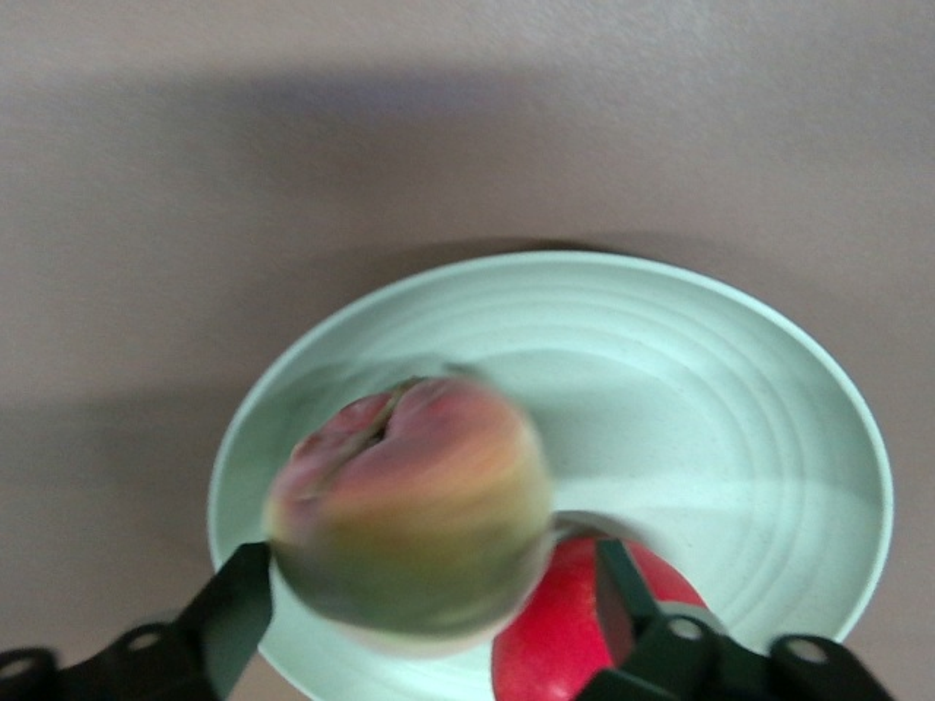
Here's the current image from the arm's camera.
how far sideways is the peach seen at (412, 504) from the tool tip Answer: left by 3 millimeters
